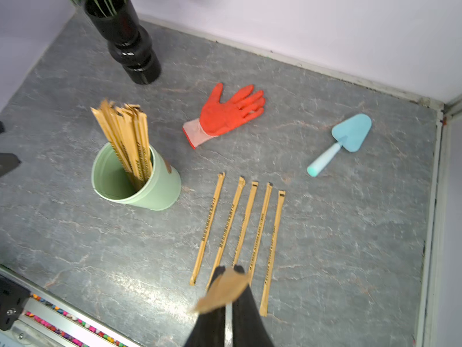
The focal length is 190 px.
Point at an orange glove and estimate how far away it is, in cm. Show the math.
Pixel: (222, 117)
Opposite edges: (183, 127), (250, 94)
Apparent size = sqrt((250 - 183)^2 + (127 - 94)^2) = 75 px
Actual size ≈ 19.8 cm
Distance from the camera = focal length * actual size / apparent size = 190 * 19.8 / 75 = 50.2 cm
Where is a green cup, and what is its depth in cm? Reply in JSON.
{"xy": [156, 195], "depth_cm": 35.6}
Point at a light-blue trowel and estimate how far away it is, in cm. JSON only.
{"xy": [349, 132], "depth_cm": 47.8}
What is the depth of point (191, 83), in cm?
54.5
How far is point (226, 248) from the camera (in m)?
0.424
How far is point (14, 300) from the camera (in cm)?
40.4
